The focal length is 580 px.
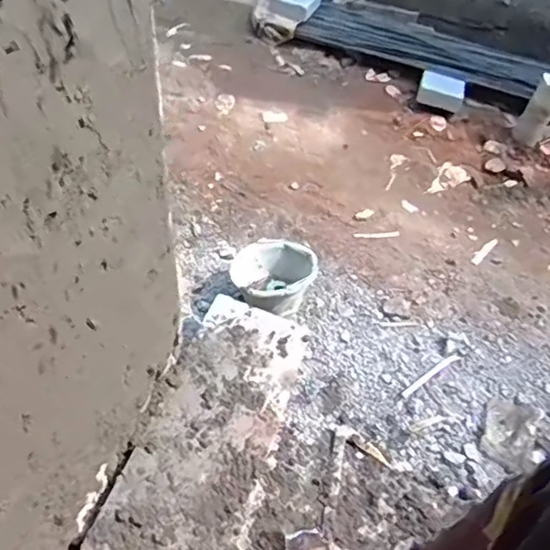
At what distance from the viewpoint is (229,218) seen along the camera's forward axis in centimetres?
203.1

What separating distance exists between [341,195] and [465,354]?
752 millimetres

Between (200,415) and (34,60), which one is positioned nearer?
(34,60)

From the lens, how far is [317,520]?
139.1cm

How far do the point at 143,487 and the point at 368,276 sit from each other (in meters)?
0.994

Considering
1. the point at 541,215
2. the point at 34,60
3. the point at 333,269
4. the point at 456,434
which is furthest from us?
the point at 541,215

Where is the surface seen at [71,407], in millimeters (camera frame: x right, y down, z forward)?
(-331, 215, 937)

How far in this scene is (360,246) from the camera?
2.007 m

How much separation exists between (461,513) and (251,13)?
2262mm

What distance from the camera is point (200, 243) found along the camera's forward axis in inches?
76.20

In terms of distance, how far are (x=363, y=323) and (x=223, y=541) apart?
0.785 m

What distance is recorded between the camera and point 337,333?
5.741 feet

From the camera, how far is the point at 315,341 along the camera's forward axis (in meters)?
1.718

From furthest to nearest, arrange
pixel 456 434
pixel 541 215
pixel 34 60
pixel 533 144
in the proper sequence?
pixel 533 144 → pixel 541 215 → pixel 456 434 → pixel 34 60

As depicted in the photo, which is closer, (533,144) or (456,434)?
(456,434)

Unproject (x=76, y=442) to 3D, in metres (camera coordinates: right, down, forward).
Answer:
(-0.345, 0.291, 1.000)

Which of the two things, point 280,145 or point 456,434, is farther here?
point 280,145

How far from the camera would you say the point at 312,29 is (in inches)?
108.13

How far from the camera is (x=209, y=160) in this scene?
221.2 centimetres

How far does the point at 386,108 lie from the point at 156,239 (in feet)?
5.747

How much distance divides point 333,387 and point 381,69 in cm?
166.3

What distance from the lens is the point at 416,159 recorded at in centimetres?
233.0

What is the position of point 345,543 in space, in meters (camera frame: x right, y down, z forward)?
(0.168, 0.639, 1.367)
